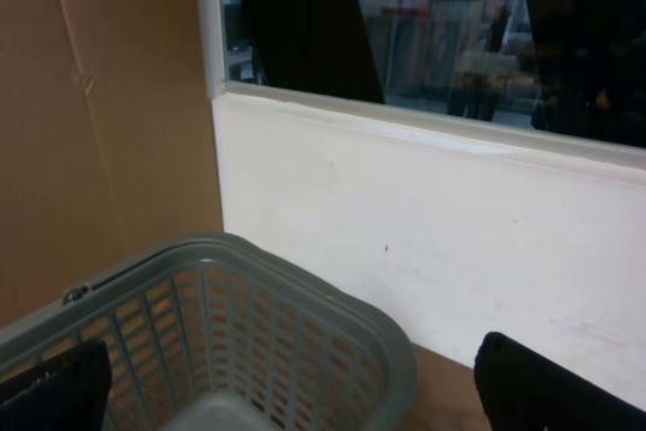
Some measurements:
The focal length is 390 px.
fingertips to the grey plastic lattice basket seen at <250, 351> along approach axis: 28 centimetres
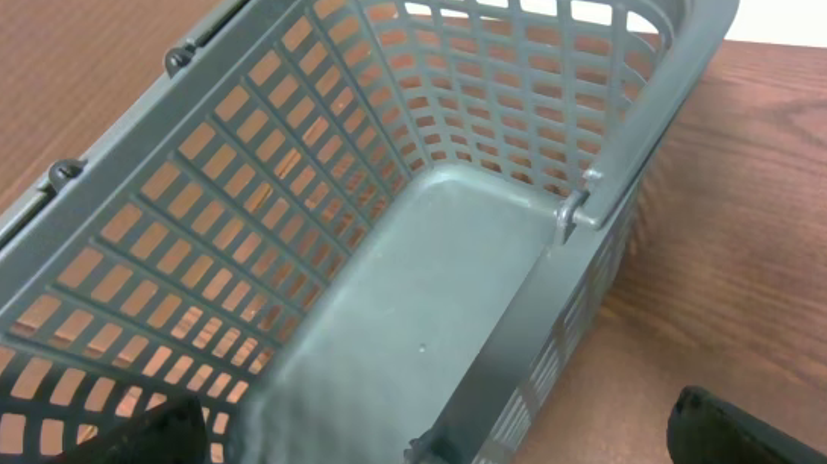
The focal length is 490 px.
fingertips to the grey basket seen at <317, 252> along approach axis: 34 centimetres
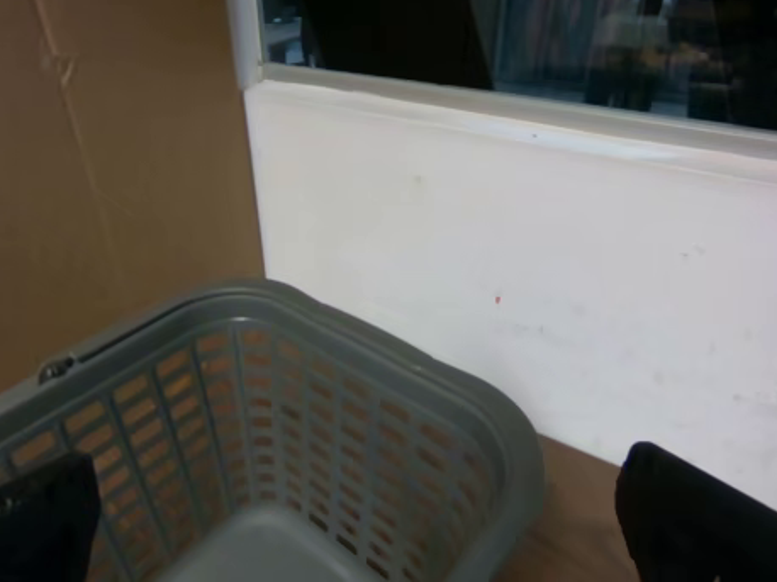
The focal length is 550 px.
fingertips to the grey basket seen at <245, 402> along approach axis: 31 centimetres
